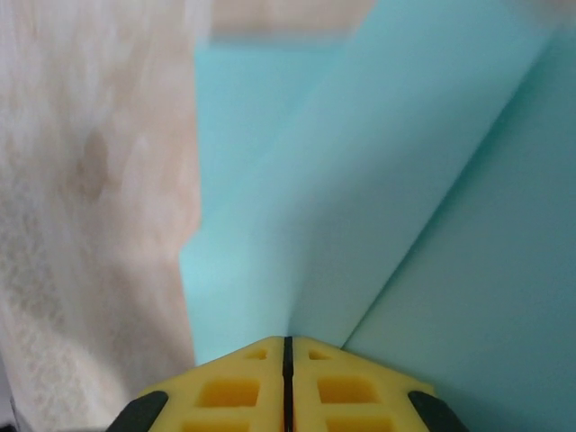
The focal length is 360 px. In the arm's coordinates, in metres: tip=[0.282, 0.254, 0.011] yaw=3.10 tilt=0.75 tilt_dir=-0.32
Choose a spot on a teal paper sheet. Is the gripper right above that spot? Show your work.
Teal paper sheet: pixel (294, 256)
Spot straight below the gripper: (292, 352)
Gap right in the picture ≈ 0.001 m
Gap up in the picture ≈ 0.028 m
Picture right, in the arm's axes = (cos(yaw), sin(yaw)) = (cos(3.10), sin(3.10)) = (-0.999, 0.042)
Picture up, in the arm's axes = (-sin(yaw), cos(yaw)) = (-0.042, -0.999)
Move = gap right × picture right + gap up × picture up = 0.001 × (-0.999, 0.042) + 0.028 × (-0.042, -0.999) = (-0.002, -0.028) m
Goal = tip + move = (0.282, 0.254) + (-0.002, -0.028) = (0.280, 0.226) m
Length of the move = √((-0.002)² + (-0.028)²) = 0.028 m
Lined up (within 0.02 m)? 0.028 ≥ 0.02, so no
